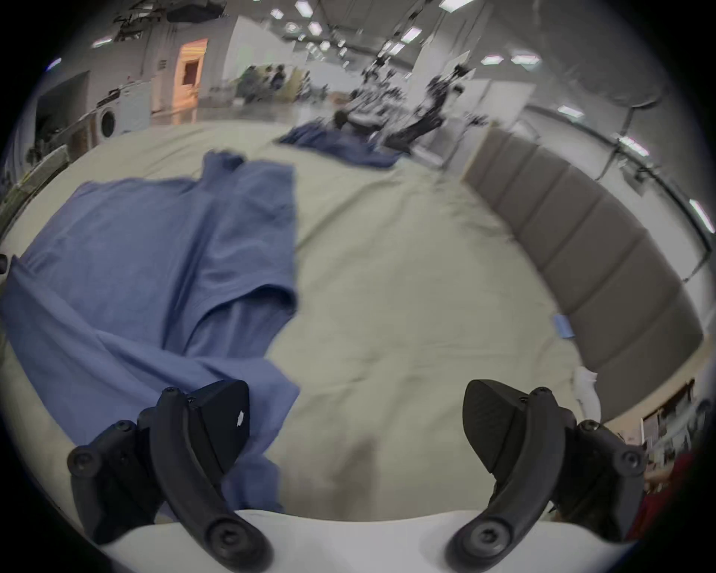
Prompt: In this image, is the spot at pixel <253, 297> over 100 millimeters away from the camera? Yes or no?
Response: Yes

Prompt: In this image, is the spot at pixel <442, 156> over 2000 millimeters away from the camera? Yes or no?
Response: Yes

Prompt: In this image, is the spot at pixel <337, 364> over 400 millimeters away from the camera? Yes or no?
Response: No

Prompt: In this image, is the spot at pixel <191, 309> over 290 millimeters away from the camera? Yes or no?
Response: No

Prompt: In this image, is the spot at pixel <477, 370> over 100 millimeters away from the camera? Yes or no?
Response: Yes

